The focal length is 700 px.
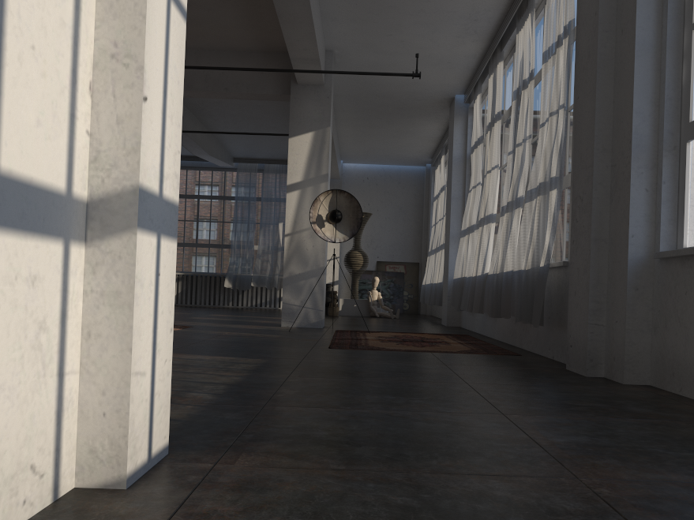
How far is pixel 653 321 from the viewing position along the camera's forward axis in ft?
14.7

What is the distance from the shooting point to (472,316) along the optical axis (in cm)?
1067

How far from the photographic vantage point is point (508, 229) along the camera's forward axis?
7.66 meters

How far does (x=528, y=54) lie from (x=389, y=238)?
11.3 meters

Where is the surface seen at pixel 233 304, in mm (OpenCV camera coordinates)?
(-3004, 1195, 18565)

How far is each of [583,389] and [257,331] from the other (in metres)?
5.11

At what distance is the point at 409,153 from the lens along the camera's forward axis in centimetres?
1717

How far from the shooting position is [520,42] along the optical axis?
26.7 feet

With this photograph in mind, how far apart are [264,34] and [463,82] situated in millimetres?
3451

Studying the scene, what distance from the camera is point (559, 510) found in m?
1.76

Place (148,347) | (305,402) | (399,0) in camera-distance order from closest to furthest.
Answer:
(148,347) < (305,402) < (399,0)

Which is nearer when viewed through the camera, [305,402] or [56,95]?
[56,95]

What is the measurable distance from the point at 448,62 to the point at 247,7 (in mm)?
3201

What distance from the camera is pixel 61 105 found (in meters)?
1.70

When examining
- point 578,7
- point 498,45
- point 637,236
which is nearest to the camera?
point 637,236

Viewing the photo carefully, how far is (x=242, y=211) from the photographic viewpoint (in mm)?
18813

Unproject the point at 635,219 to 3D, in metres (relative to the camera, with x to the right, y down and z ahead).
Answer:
(1.89, -0.26, 4.54)

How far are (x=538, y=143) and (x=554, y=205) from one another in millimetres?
1147

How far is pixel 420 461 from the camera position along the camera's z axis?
7.33ft

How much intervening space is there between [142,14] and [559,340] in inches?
195

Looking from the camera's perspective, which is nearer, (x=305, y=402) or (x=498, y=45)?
(x=305, y=402)

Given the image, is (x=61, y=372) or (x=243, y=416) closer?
(x=61, y=372)

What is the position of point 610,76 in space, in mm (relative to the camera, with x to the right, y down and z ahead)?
(1873, -1301, 4962)
